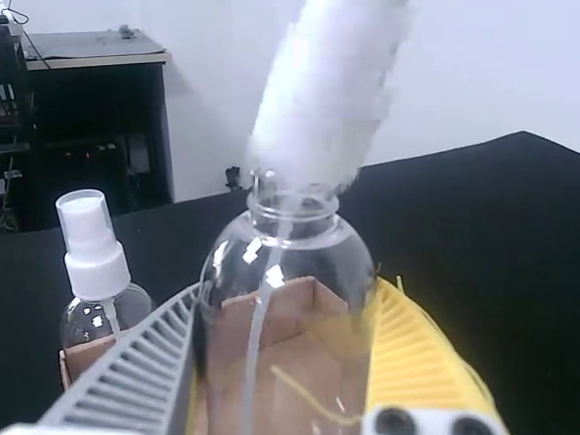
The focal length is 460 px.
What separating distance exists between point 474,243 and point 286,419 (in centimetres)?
41.9

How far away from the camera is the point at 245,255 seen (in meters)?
0.10

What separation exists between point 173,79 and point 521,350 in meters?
1.76

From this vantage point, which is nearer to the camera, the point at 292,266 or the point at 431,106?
the point at 292,266

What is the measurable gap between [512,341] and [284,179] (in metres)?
0.32

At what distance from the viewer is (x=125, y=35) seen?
1924mm

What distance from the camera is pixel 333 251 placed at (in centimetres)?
10.0

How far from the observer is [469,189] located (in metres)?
0.60

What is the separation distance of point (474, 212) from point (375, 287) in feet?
1.53

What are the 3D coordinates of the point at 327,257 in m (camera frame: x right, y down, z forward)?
(0.008, 0.009, 0.099)

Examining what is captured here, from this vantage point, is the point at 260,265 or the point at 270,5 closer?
the point at 260,265

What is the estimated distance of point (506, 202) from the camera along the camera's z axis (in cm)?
56.3

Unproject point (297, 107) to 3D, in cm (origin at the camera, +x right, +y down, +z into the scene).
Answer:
(0.1, -2.0, 8.2)

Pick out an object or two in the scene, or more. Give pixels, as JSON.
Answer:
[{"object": "clear bottle", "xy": [278, 266]}]

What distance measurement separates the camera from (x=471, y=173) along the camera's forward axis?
64.4cm

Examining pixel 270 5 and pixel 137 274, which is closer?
pixel 137 274

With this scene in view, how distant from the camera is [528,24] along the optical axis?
2.500 ft

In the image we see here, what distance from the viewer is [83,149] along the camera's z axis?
5.542 ft
